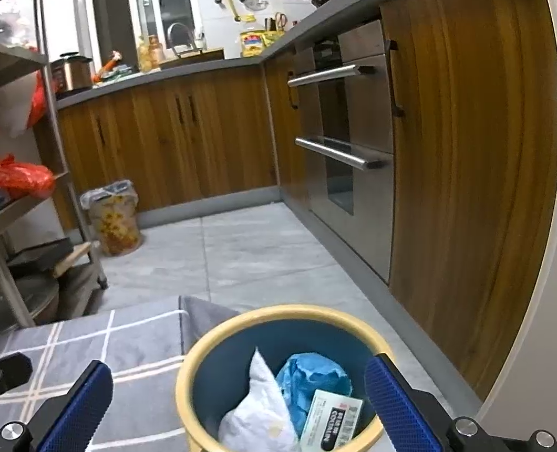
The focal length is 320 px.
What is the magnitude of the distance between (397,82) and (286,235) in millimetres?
893

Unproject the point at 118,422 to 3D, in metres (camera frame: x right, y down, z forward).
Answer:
(-0.191, 0.235, 0.303)

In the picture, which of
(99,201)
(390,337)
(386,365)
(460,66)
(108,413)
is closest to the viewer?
(386,365)

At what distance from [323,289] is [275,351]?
52.2 centimetres

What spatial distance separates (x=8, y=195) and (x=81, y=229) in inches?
17.23

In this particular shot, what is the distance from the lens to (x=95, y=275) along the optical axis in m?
0.984

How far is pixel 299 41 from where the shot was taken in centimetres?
93.5

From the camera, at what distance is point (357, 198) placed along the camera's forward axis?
84.2 cm

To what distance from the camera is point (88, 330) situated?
1.572ft

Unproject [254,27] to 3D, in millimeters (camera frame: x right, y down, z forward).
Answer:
(-111, -1249, 1736)

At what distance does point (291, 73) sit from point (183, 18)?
4.445ft

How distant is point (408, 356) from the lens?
65.9cm

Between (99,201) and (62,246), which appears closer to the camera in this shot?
(62,246)

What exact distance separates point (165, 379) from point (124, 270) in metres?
0.962

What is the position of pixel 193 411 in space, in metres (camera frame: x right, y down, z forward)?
(-0.088, 0.197, 0.294)

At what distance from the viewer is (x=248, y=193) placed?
171.2 centimetres

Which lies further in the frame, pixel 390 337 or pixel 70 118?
pixel 70 118

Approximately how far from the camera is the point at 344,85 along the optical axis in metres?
0.755

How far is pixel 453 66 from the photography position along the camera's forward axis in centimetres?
39.3

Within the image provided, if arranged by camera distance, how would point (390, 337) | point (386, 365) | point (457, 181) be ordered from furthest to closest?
point (390, 337)
point (457, 181)
point (386, 365)

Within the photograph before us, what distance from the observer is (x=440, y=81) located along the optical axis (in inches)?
16.99

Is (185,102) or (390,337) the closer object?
(390,337)

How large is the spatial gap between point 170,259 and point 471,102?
46.30 inches
